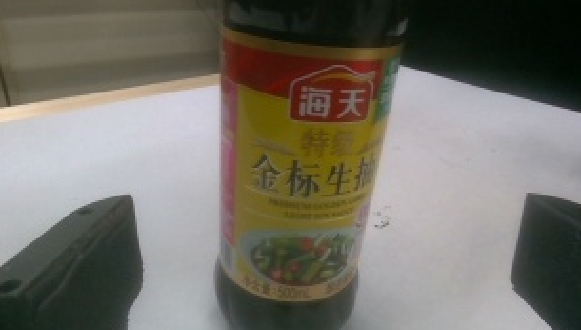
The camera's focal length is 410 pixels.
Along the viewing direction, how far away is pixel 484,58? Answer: The camera is 704 mm from pixel 484,58.
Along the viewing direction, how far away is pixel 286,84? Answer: The camera is 125 mm from pixel 286,84.
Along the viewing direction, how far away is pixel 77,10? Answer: The camera is 1416 mm from pixel 77,10.
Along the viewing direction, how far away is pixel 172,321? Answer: The camera is 184 mm from pixel 172,321.
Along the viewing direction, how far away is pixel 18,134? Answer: The camera is 342 mm from pixel 18,134.
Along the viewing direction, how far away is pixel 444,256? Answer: The camera is 245 mm from pixel 444,256.
